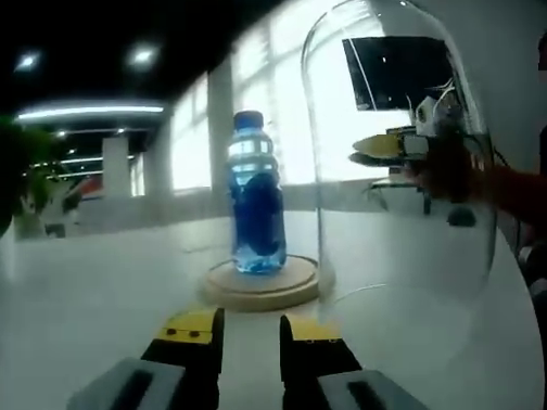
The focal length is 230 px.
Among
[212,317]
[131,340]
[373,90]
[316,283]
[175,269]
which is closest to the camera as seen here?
[212,317]

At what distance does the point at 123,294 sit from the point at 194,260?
179 millimetres

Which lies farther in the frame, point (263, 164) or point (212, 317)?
point (263, 164)

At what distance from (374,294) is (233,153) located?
0.23m

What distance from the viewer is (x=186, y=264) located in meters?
0.39

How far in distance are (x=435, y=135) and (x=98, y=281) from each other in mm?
556

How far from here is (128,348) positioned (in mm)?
133

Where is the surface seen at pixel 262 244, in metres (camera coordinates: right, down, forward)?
(-0.014, 0.048, 0.275)

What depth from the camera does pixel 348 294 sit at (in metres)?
0.23

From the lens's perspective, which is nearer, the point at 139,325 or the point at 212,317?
the point at 212,317

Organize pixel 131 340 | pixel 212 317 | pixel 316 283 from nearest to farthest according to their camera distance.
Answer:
pixel 212 317 < pixel 131 340 < pixel 316 283

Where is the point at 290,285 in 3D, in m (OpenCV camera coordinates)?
(0.019, 0.087, 0.239)

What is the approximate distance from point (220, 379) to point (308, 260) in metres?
0.23

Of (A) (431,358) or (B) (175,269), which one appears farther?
(B) (175,269)

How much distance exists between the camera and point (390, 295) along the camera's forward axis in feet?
0.70

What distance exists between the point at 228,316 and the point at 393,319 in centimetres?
15.6

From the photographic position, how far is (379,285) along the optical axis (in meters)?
0.24

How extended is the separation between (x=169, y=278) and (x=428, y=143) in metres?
0.42

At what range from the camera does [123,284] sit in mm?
279

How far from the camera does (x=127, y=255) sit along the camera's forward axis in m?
0.46

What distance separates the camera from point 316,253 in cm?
41.8

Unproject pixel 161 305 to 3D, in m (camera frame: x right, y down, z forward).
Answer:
(-0.128, 0.115, 0.223)

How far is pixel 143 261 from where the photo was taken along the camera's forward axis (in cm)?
40.6
